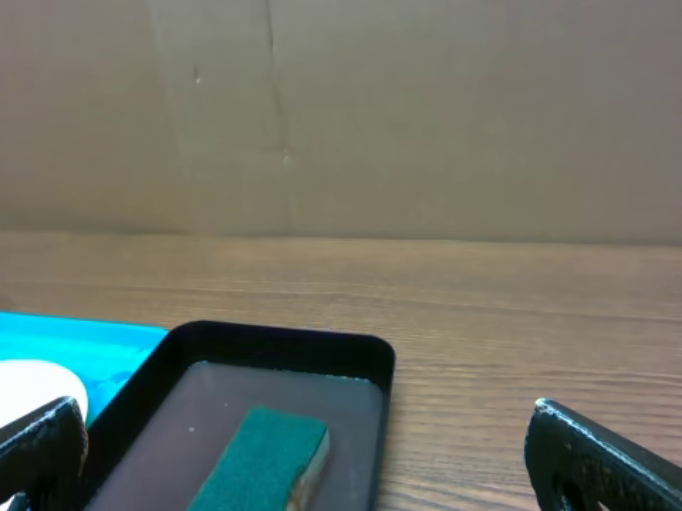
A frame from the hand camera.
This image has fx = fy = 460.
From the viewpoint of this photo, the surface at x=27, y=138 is 66 centimetres away.
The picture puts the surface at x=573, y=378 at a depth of 38 centimetres.
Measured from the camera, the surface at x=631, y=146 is 54 centimetres away.
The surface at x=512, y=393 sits 36 centimetres from the camera.
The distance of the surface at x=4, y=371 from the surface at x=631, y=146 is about 67 centimetres.
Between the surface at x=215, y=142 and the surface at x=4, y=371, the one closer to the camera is the surface at x=4, y=371.
